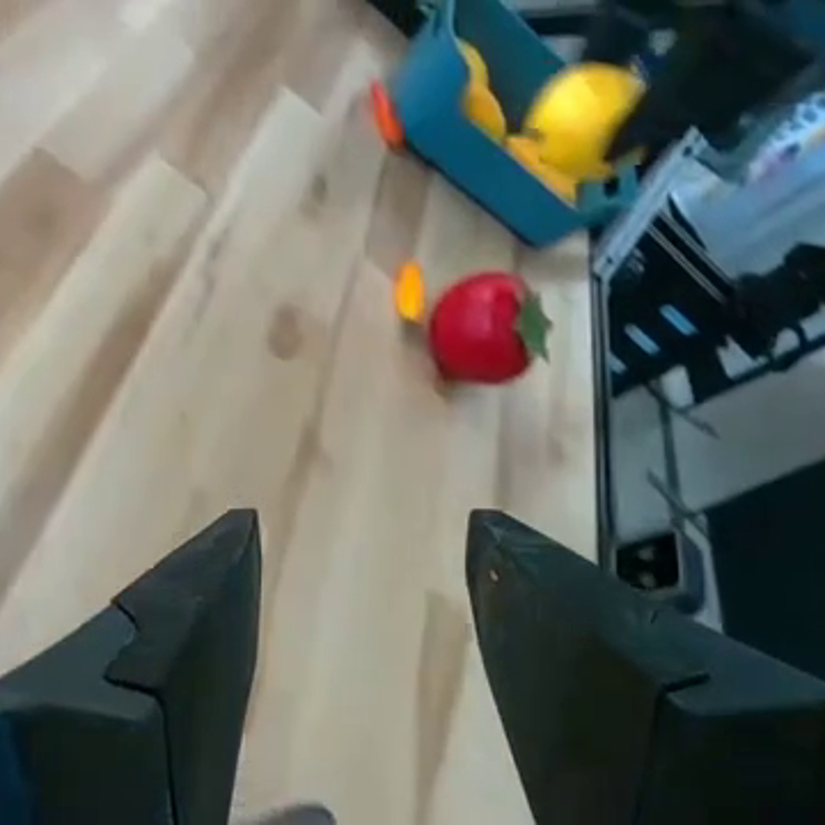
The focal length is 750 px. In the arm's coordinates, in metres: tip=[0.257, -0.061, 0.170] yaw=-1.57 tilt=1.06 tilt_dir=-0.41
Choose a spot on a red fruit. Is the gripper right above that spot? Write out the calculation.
Red fruit: at (486, 328)
Spot straight below the gripper: (9, 735)
Gap right in the image: about 0.201 m
Gap up in the image: about 0.227 m
Image right, in the arm's axes = (cos(yaw), sin(yaw)) = (cos(-1.57), sin(-1.57)) = (0.001, -1.000)
Image up, in the arm's axes = (-sin(yaw), cos(yaw)) = (1.000, 0.001)
Move = gap right * image right + gap up * image up = 0.201 * (0.001, -1.000) + 0.227 * (1.000, 0.001) = (0.227, -0.201) m
Goal = tip + move = (0.257, -0.061) + (0.227, -0.201) = (0.484, -0.262) m
Length of the move = sqrt(0.227^2 + (-0.201)^2) = 0.303 m
Lined up (within 0.02 m)? 0.303 >= 0.02, so no
